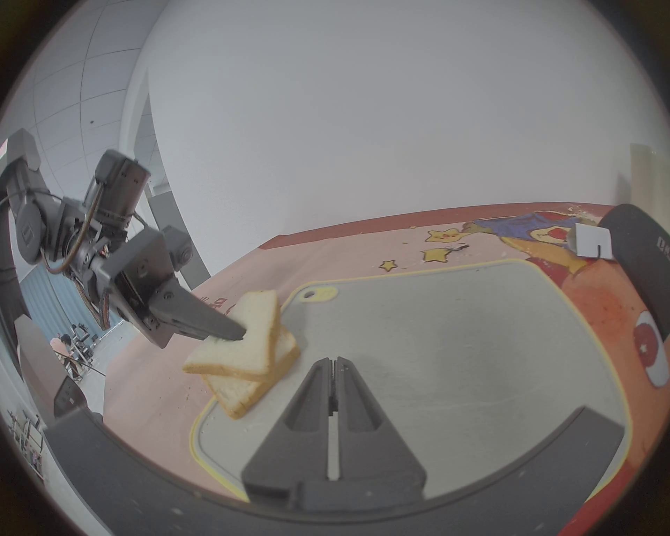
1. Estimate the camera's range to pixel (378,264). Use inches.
Roughly 8.6 in
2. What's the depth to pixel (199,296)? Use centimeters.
Roughly 32.6 cm
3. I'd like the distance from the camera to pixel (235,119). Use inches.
Roughly 17.3 in
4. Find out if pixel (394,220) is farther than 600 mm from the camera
Nope
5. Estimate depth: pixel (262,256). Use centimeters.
Roughly 43.6 cm
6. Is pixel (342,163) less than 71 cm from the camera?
Yep
